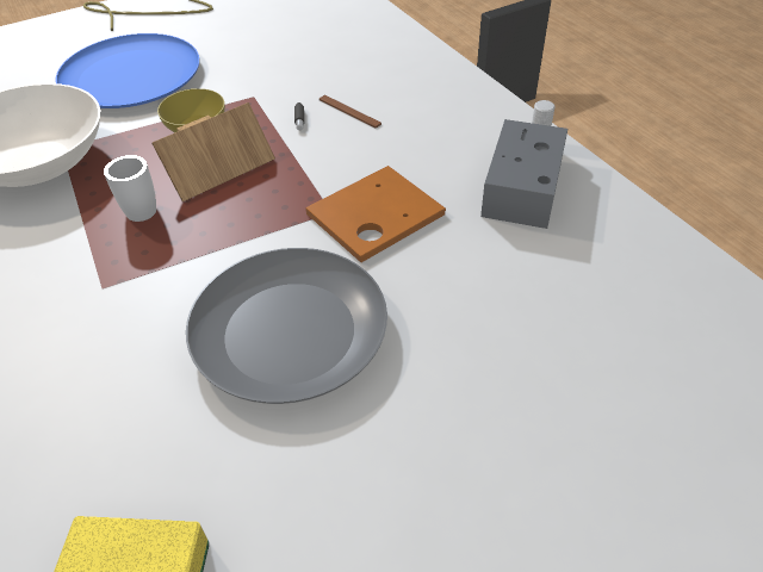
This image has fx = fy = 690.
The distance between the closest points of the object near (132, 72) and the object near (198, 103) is 42 millimeters.
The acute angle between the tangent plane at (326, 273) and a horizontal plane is 25 degrees.
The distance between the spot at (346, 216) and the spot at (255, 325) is 175 millimeters.
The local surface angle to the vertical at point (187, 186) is 39 degrees.
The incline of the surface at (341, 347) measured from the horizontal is 1 degree.
